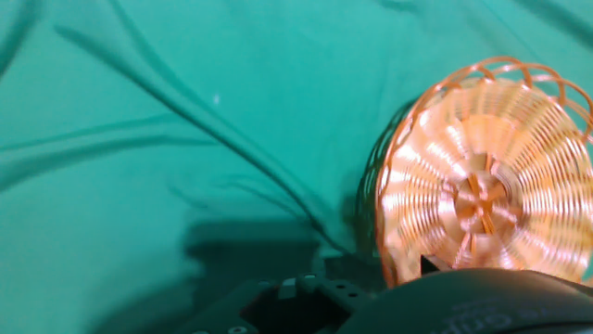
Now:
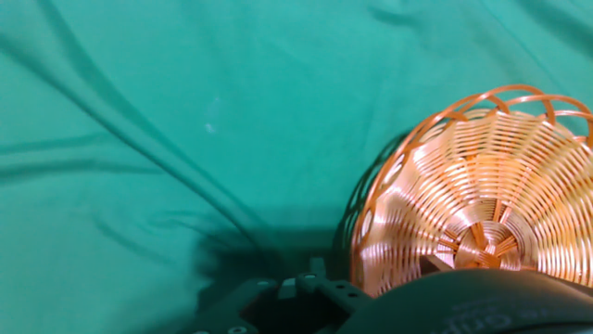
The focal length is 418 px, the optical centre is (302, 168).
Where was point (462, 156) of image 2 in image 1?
[458, 118]
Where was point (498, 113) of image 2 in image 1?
[486, 81]
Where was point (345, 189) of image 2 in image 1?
[364, 151]
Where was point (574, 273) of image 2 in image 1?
[552, 212]
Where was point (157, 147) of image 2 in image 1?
[214, 123]
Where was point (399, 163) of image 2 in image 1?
[408, 127]
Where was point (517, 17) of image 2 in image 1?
out of view
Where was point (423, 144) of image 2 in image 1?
[427, 110]
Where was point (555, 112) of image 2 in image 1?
[532, 78]
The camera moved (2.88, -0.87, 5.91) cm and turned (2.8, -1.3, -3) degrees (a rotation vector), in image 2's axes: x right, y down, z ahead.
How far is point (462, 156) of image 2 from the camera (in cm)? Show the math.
Same point in image 1: (458, 118)
Lens distortion: small
Corrected for the turn = (458, 118) rotated by (-2.8, 1.3, 3) degrees = (470, 147)
Disparity in y = 147 - 156 = -9 px, too small to triangulate
Depth: about 26.7 cm
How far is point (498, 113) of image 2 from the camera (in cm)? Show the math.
Same point in image 1: (486, 81)
Lens distortion: small
Corrected for the turn = (486, 81) rotated by (-2.8, 1.3, 3) degrees = (500, 111)
Disparity in x = 500 - 498 = 2 px, too small to triangulate
Depth: about 26.2 cm
